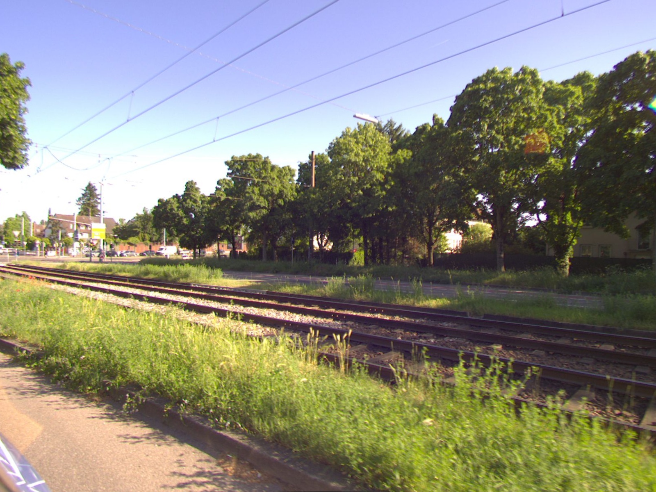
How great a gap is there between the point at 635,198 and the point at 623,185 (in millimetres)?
4526

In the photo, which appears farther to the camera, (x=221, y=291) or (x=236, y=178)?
(x=236, y=178)

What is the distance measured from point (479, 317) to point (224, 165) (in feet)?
128

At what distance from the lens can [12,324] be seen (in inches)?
261

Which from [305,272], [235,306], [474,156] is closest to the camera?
[235,306]

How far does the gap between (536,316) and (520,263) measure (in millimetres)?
31171

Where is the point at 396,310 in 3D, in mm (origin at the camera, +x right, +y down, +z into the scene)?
(1755, 1618, 10469)

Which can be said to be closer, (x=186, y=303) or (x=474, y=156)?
(x=186, y=303)

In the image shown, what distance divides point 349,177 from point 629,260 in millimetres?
22474

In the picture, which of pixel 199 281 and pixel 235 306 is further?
pixel 199 281

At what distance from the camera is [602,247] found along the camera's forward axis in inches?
1465

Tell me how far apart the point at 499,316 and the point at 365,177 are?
2267cm

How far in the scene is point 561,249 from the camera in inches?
1272

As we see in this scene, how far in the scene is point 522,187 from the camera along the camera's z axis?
93.7 feet

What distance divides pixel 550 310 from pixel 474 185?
15.3 meters

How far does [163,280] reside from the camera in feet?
72.7

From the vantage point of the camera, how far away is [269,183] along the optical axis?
4268 cm

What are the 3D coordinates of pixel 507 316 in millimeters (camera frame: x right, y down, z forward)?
(4131, 1577, 9449)

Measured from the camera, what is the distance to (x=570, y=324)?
8.42m

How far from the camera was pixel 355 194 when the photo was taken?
31337 millimetres

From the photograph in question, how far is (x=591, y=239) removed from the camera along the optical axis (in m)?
37.7

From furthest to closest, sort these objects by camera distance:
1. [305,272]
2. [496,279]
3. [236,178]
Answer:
[236,178] → [305,272] → [496,279]

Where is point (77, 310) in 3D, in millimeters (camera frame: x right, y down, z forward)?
(-5272, 1328, 8586)
